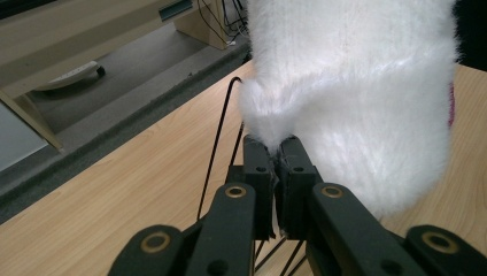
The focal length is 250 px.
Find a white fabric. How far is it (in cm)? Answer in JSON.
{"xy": [356, 86], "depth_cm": 10.8}
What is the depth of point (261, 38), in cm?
11.4
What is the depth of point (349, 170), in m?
0.116
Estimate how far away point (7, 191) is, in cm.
111.2
